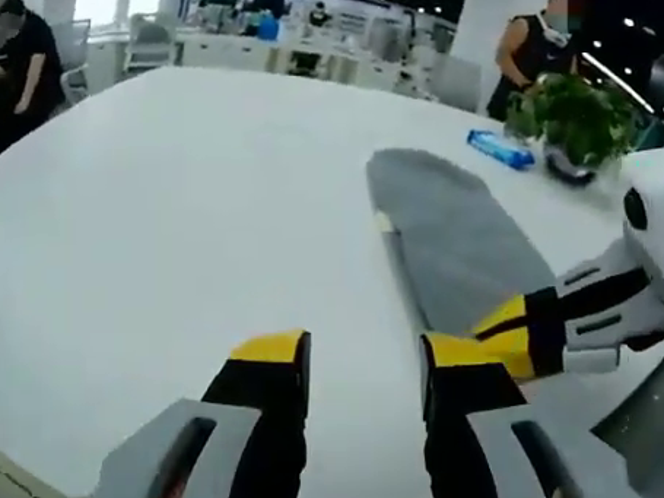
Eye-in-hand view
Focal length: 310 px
Q: Which of these two is further from the camera: the blue packet @ 501,149, the white table @ 143,231?
A: blue packet
Q: Which of the point at 469,35 and the grey towel @ 453,231 is at the greater distance from the camera?
A: point at 469,35
Q: what is distance between the blue packet @ 501,149 and the point at 448,359
Report lengths in m. Number only.
A: 0.695
Q: the point at 153,47 vs the potted plant @ 575,121, which is further away
A: point at 153,47
